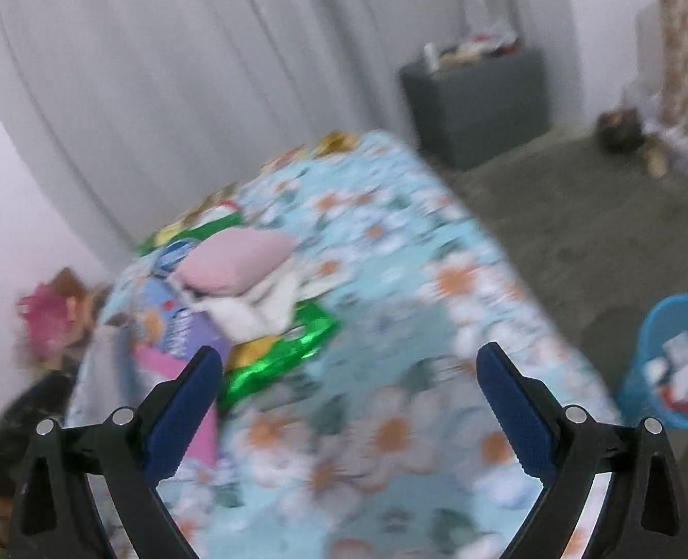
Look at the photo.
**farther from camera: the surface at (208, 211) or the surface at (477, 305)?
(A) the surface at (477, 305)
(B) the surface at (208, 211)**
(B)

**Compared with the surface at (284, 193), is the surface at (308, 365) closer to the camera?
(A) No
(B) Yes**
(B)

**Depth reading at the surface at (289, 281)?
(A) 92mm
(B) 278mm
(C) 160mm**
(B)

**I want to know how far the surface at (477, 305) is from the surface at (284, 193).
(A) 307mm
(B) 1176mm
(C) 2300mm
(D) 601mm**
(A)

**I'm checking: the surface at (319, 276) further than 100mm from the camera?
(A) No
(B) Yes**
(B)

